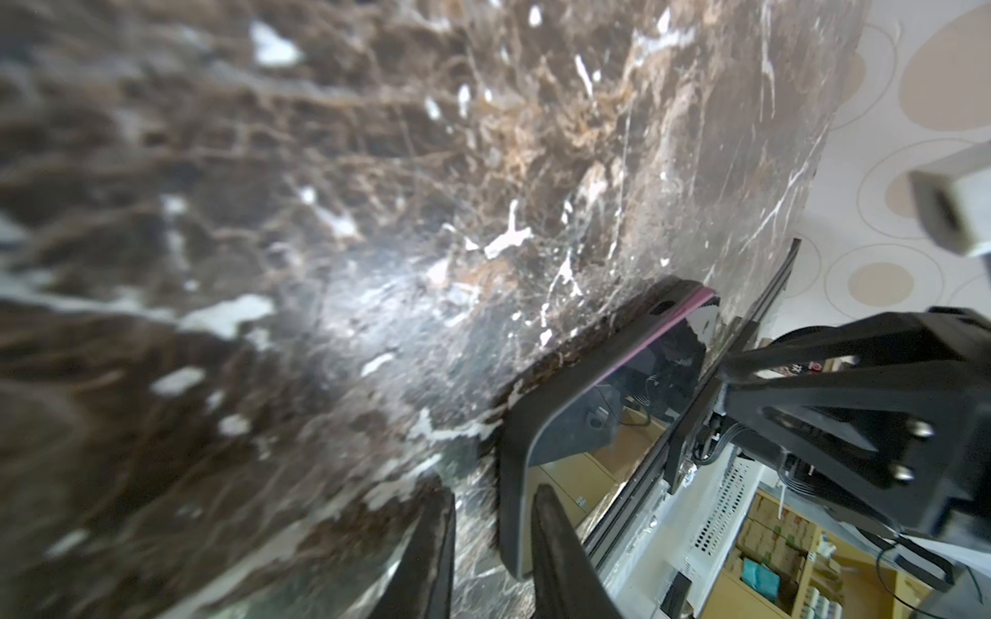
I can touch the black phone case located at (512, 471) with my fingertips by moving 0.8 cm to the right, 0.1 cm up and 1.1 cm forward.
